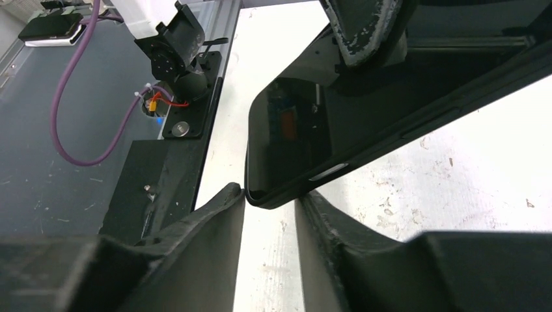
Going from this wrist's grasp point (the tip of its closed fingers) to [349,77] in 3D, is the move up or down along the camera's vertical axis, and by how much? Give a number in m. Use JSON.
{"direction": "up", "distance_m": 0.050}

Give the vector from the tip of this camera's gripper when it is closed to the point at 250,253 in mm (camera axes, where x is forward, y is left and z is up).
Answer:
(205, 27, -105)

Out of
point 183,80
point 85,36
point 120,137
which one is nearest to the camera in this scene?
point 85,36

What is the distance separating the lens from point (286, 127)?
139mm

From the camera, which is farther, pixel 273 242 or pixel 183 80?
pixel 183 80

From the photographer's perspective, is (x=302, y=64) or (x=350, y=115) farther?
(x=302, y=64)

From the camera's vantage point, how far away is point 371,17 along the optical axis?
104 millimetres

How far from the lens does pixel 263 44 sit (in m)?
0.554

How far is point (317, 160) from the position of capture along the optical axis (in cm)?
11.6

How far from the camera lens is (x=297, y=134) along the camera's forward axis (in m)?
0.131

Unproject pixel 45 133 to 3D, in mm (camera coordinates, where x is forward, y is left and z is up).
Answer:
(532, 435, 42)

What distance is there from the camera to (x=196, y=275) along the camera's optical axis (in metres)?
0.065

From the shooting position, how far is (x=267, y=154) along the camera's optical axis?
0.476 ft

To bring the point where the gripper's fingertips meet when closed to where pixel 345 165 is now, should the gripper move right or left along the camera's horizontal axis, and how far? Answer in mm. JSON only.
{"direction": "right", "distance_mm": 31}

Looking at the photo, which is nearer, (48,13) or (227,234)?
(227,234)

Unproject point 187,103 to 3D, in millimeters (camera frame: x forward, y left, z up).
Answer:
(487, 149, 91)

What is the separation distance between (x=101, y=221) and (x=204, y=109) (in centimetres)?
23.2

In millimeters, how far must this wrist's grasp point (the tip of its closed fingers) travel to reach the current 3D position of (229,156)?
292

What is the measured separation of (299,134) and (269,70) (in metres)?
0.411

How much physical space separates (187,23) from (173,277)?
0.415 m

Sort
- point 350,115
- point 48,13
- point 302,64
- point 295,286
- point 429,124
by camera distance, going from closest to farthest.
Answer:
point 429,124 < point 350,115 < point 302,64 < point 295,286 < point 48,13

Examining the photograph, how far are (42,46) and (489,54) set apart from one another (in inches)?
36.04

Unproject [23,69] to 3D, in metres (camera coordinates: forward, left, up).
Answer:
(0.657, 0.589, 0.203)

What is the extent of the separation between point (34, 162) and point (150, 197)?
26.3cm

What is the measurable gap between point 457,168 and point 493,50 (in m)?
0.346

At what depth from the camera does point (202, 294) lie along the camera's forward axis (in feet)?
0.233

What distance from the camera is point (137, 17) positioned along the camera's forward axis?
35.2 centimetres
